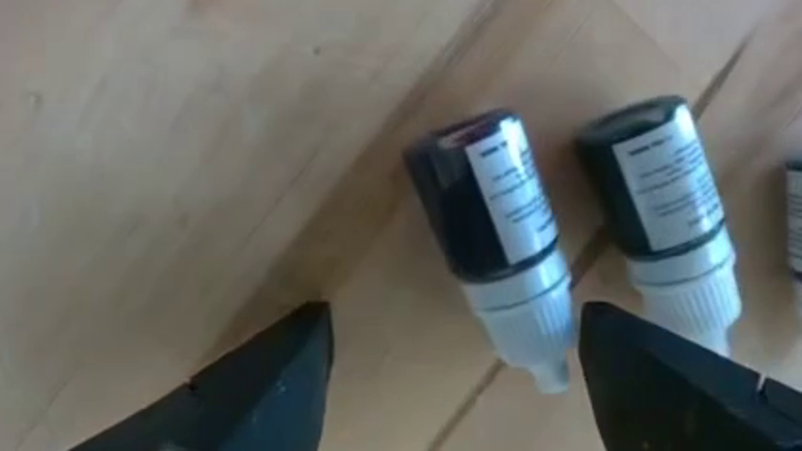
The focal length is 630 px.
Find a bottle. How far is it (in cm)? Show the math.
Pixel: (638, 146)
Opposite edges: (621, 250), (722, 215)
Size in pixels = sqrt((722 - 621)^2 + (250 - 215)^2) = 107 px
True size ≈ 1.7 cm
Depth = focal length * true size / size in pixels = 630 * 1.7 / 107 = 10.0 cm
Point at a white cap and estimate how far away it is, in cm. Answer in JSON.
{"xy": [520, 302], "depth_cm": 9.7}
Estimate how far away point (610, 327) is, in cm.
9.4
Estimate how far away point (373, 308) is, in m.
0.109
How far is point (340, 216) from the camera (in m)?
0.105
